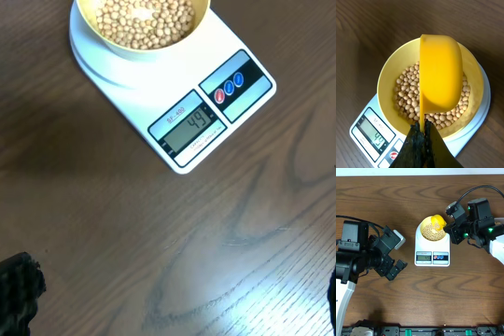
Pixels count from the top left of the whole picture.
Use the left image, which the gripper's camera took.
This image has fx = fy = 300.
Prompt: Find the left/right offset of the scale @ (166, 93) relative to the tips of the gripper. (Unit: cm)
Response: Maybe 2.3cm to the left.

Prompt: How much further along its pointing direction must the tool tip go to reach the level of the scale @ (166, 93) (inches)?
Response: Approx. 9.8in.

